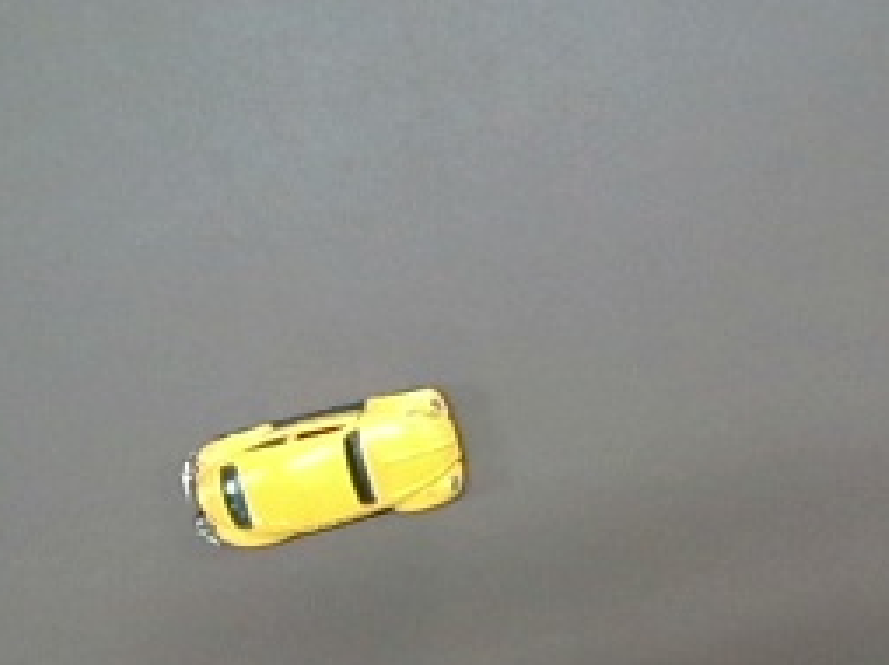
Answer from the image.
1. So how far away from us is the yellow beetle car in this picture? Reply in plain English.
It's about 52.4 cm away.
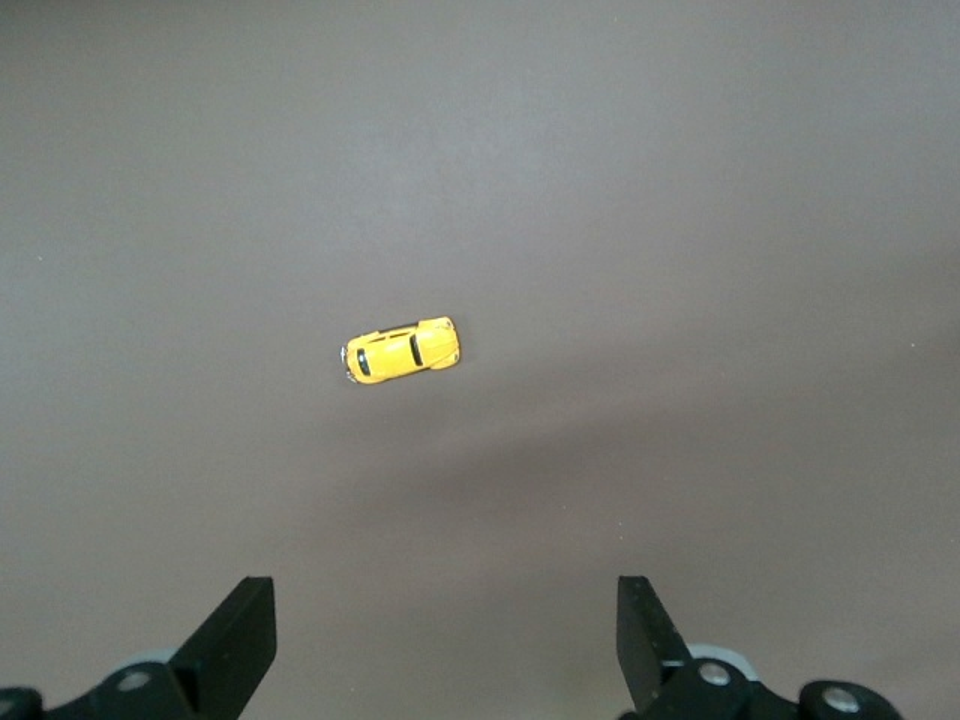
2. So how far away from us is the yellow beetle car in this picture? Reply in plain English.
It's about 53.1 cm away.
